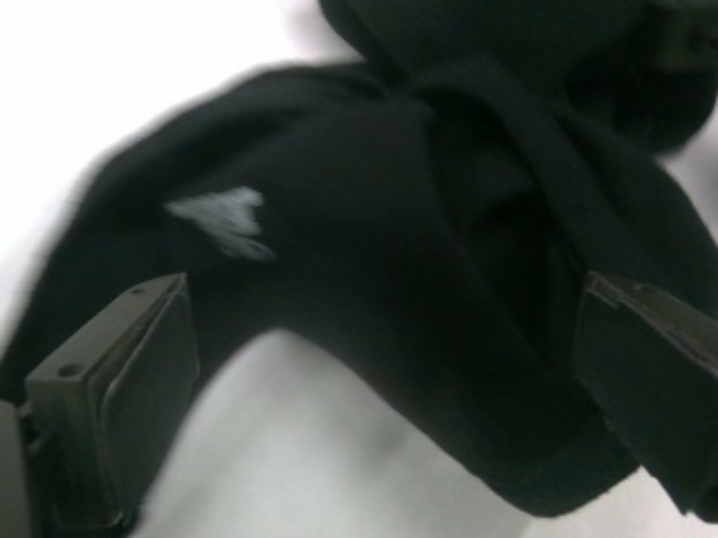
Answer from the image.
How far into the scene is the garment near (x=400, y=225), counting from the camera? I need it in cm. Approximately 11.4 centimeters.
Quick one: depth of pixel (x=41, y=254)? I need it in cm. Approximately 14.8 centimeters.
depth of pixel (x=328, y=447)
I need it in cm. Approximately 14.8 centimeters.
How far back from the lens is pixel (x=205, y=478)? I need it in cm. Approximately 13.4 centimeters.
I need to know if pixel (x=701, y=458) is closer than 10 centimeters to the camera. Yes.
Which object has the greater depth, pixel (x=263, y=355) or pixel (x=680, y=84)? Pixel (x=680, y=84).
